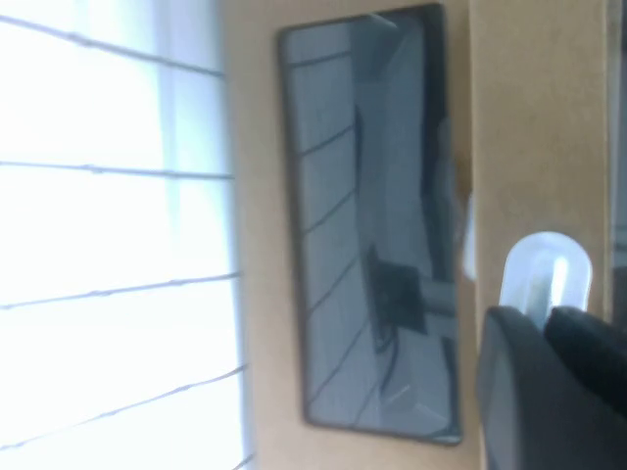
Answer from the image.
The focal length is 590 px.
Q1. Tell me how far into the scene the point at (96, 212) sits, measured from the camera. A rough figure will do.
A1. approximately 24 cm

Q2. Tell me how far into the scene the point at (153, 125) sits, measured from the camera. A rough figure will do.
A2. approximately 26 cm

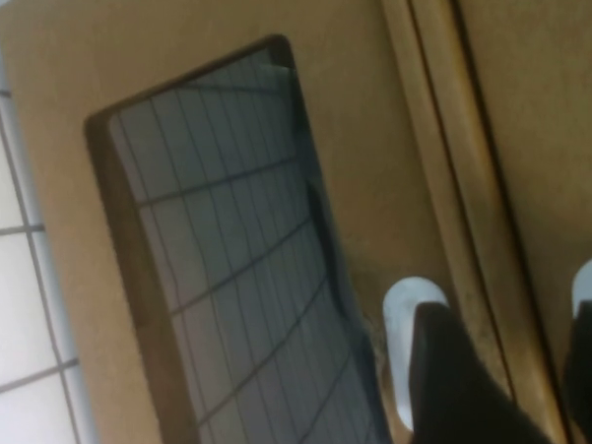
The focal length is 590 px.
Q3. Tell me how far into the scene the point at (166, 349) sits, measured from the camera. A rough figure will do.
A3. approximately 20 cm

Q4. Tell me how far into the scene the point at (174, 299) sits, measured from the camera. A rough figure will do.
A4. approximately 20 cm

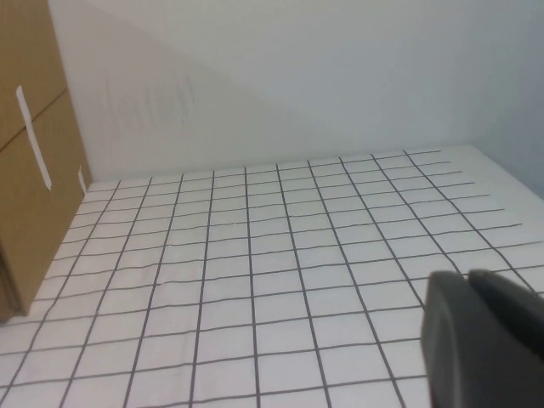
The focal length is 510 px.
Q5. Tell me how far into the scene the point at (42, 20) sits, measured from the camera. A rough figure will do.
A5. approximately 63 cm

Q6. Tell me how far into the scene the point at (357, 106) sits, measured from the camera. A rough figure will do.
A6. approximately 74 cm

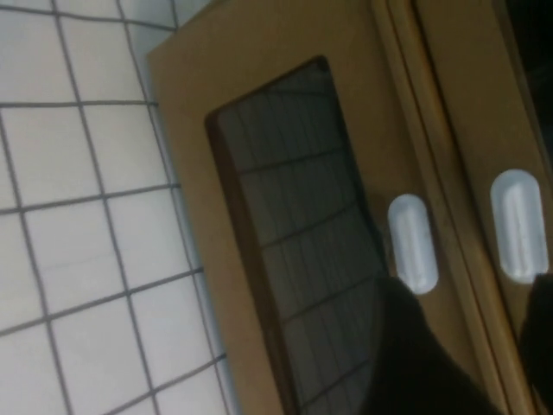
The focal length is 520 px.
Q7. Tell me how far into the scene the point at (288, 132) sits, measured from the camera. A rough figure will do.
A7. approximately 25 cm

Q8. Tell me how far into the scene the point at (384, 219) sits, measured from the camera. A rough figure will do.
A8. approximately 22 cm

